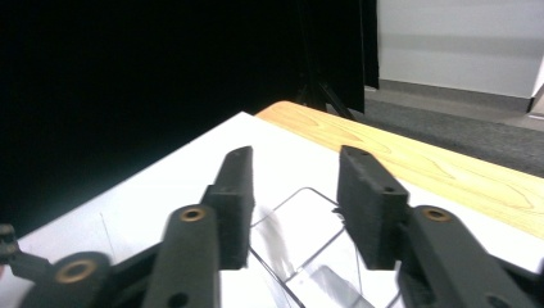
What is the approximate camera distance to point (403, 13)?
1401 mm

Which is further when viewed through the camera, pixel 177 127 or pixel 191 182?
pixel 177 127

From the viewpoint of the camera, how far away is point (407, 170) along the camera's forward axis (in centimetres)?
35.1

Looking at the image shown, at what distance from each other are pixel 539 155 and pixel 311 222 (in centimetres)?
134.4

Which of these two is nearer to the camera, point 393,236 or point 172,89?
point 393,236

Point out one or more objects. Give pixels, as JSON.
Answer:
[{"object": "clear plastic box", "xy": [308, 256]}]

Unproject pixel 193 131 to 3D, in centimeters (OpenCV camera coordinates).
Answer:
(-34.6, -9.7, 123.1)

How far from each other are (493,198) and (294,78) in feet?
4.191

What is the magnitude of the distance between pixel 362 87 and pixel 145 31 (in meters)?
0.925

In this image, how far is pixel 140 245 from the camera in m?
0.336

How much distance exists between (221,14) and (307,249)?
1.185 meters

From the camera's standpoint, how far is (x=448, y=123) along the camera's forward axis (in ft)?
4.448

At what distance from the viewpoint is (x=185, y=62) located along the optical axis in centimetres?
111.9

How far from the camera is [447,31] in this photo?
1304 mm

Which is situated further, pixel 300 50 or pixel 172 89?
pixel 300 50

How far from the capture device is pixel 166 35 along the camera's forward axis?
3.431 feet

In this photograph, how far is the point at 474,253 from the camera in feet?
0.184

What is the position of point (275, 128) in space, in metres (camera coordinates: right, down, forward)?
(0.006, -0.041, 0.473)
